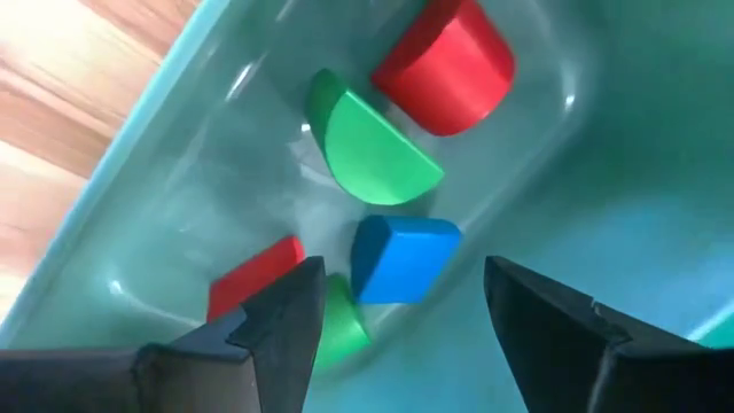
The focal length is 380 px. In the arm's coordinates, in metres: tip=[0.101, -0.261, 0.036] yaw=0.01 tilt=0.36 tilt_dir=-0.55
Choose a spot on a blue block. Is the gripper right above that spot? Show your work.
Blue block: pixel (404, 246)
Spot straight below the gripper: (380, 220)
Error right in the picture ~ 0.008 m
Error up in the picture ~ -0.009 m
Picture right, in the arm's axes = (cos(yaw), sin(yaw)) = (cos(0.01), sin(0.01)) = (1.000, 0.010)
Picture up, in the arm's axes = (-sin(yaw), cos(yaw)) = (-0.010, 1.000)
Move = error right * picture right + error up * picture up = 0.008 * (1.000, 0.010) + (-0.009) * (-0.010, 1.000) = (0.008, -0.009) m
New position = tip + move = (0.101, -0.261) + (0.008, -0.009) = (0.109, -0.270) m
Distance to move = sqrt(0.008**2 + (-0.009)**2) = 0.012 m
Lined up (within 0.02 m)? 0.012 < 0.02, so yes
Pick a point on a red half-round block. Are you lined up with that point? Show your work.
Red half-round block: pixel (444, 73)
Spot straight below the gripper: (380, 220)
Error right in the picture ~ 0.016 m
Error up in the picture ~ 0.050 m
Picture right, in the arm's axes = (cos(yaw), sin(yaw)) = (cos(0.01), sin(0.01)) = (1.000, 0.010)
Picture up, in the arm's axes = (-sin(yaw), cos(yaw)) = (-0.010, 1.000)
Move = error right * picture right + error up * picture up = 0.016 * (1.000, 0.010) + 0.050 * (-0.010, 1.000) = (0.015, 0.050) m
New position = tip + move = (0.101, -0.261) + (0.015, 0.050) = (0.116, -0.211) m
Distance to move = sqrt(0.015**2 + 0.050**2) = 0.052 m
Lined up (within 0.02 m)? 0.052 >= 0.02, so no
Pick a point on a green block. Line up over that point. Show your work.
Green block: pixel (385, 172)
Spot straight below the gripper: (380, 220)
Error right in the picture ~ -0.003 m
Error up in the picture ~ 0.025 m
Picture right, in the arm's axes = (cos(yaw), sin(yaw)) = (cos(0.01), sin(0.01)) = (1.000, 0.010)
Picture up, in the arm's axes = (-sin(yaw), cos(yaw)) = (-0.010, 1.000)
Move = error right * picture right + error up * picture up = -0.003 * (1.000, 0.010) + 0.025 * (-0.010, 1.000) = (-0.003, 0.025) m
New position = tip + move = (0.101, -0.261) + (-0.003, 0.025) = (0.098, -0.236) m
Distance to move = sqrt((-0.003)**2 + 0.025**2) = 0.025 m
Lined up already (within 0.02 m)? 0.025 >= 0.02, so no
